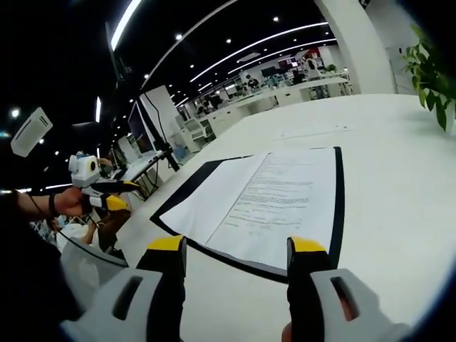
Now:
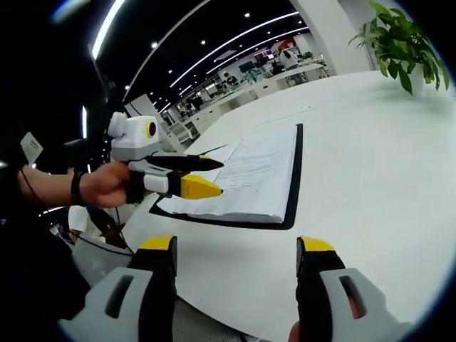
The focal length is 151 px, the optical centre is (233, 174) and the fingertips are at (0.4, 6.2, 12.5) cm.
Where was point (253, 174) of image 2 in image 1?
[286, 208]
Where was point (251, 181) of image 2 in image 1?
[284, 218]
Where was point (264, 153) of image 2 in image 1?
[299, 179]
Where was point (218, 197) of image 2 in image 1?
[239, 230]
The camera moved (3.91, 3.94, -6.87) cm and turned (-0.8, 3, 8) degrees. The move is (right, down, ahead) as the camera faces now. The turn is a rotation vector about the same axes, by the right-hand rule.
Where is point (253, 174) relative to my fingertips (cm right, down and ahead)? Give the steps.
Same point in image 1: (286, 208)
Lens distortion: too large to triangulate
Depth by eye ~ 29.8 cm
Right of the camera = (x - centre x) * depth / focal length = (253 - 233) * 29.8 / 151 = 3.9 cm
Down from the camera = (y - centre y) * depth / focal length = (174 - 174) * 29.8 / 151 = 0.0 cm
From the fingertips = (right, down, depth) - fingertips = (3.9, 0.0, 29.8) - (0.4, 6.2, 12.5) = (3.5, -6.2, 17.3) cm
Between the fingers? no
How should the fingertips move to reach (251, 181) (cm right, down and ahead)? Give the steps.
Same point in image 1: (284, 218)
Lens distortion: too large to triangulate
Depth by eye ~ 28.3 cm
Right of the camera = (x - centre x) * depth / focal length = (251 - 233) * 28.3 / 151 = 3.4 cm
Down from the camera = (y - centre y) * depth / focal length = (181 - 174) * 28.3 / 151 = 1.3 cm
From the fingertips = (right, down, depth) - fingertips = (3.4, 1.3, 28.3) - (0.4, 6.2, 12.5) = (3.0, -4.9, 15.8) cm
Between the fingers? no
